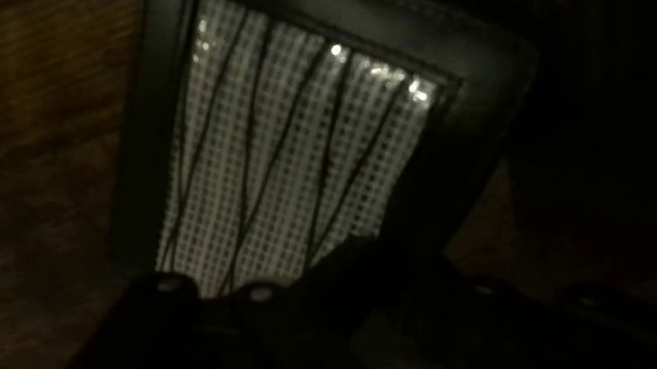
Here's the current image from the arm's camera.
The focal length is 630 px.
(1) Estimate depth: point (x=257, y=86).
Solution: 5.8 inches.
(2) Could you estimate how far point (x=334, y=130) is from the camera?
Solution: 5.8 inches.
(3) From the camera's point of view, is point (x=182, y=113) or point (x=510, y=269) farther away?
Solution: Point (x=510, y=269).
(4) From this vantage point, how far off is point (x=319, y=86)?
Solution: 5.7 inches.
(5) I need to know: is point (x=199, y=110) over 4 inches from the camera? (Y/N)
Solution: Y.
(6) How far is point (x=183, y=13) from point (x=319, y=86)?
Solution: 1.4 inches.
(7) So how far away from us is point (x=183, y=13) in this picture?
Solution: 5.7 inches.
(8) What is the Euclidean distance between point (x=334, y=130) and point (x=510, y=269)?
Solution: 3.3 inches.
